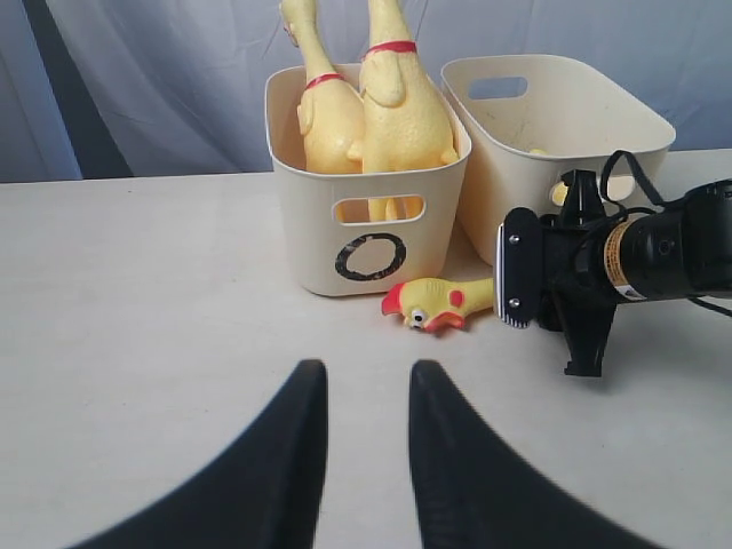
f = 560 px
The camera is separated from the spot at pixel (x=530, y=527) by 6.3 cm.
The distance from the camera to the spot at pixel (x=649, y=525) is 37.7 cm.
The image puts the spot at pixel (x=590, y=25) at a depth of 80.5 cm.
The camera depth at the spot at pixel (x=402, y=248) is 50.8 cm.
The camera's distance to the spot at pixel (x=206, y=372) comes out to 47.1 cm.
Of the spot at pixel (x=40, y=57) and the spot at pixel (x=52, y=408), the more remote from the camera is the spot at pixel (x=40, y=57).
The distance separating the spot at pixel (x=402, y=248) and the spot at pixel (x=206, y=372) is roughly 19.9 cm.
